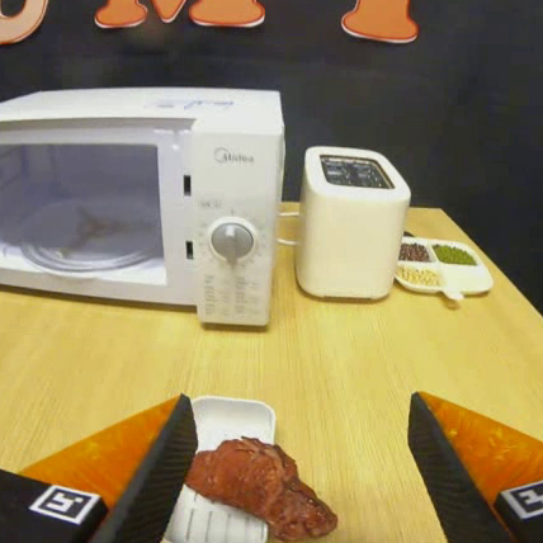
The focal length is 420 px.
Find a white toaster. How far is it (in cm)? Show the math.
Pixel: (355, 189)
Edges: (301, 219), (402, 229)
Apparent size = √((402 − 301)² + (229 − 219)²) = 101 px
Actual size ≈ 11.5 cm
Distance from the camera = focal length × actual size ÷ apparent size = 420 × 11.5 ÷ 101 = 47.8 cm
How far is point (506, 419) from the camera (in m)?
0.321
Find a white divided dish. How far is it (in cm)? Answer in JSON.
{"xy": [215, 529], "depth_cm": 21.1}
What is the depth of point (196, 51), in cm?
70.3
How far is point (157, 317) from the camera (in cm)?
45.2
